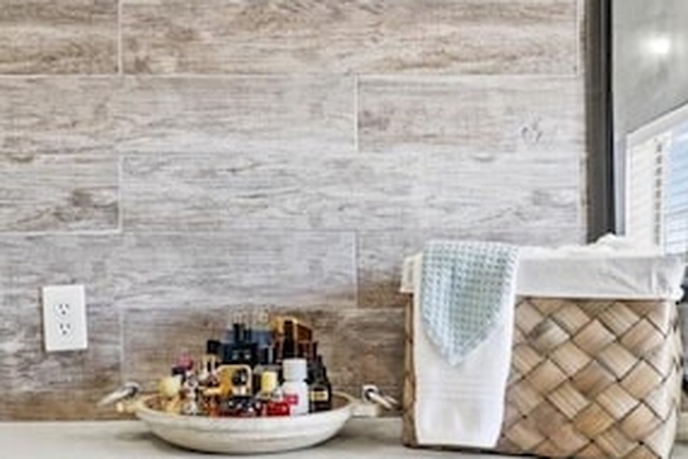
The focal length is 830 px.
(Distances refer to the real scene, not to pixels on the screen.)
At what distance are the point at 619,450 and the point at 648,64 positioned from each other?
2.61 feet

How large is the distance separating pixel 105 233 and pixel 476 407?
2.50 feet

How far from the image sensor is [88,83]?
1.57 meters

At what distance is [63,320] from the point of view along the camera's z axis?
154cm

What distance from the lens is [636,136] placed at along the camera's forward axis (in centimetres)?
167

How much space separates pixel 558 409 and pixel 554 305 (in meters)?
0.16

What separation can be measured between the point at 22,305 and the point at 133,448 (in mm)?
399

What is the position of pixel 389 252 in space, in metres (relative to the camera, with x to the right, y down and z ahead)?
(0.09, 0.05, 1.62)

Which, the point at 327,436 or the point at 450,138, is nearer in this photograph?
the point at 327,436

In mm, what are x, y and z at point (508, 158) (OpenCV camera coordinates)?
(313, -135, 1660)

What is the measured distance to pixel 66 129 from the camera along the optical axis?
156cm

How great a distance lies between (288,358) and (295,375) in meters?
0.06

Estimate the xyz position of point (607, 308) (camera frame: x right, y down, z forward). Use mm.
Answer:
(398, 123, 1309)

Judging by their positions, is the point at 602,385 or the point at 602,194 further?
the point at 602,194

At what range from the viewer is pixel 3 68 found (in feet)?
5.09

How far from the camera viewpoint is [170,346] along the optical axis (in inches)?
61.8

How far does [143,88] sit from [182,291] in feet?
1.30

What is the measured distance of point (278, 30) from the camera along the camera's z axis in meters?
1.62

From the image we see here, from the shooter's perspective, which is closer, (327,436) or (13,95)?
(327,436)

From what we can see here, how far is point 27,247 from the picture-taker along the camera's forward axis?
1541mm

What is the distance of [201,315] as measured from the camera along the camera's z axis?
1.58 metres
